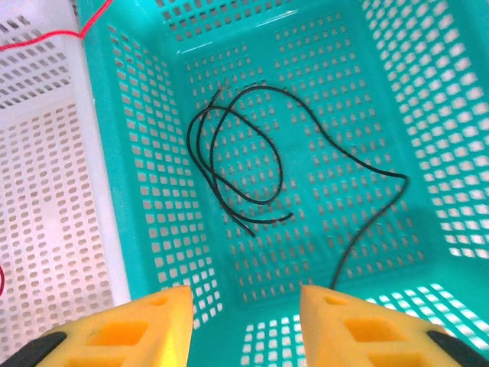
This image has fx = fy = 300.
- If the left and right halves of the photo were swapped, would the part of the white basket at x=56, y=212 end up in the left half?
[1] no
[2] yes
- [1]
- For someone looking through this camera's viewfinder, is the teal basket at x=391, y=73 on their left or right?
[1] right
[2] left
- [1]
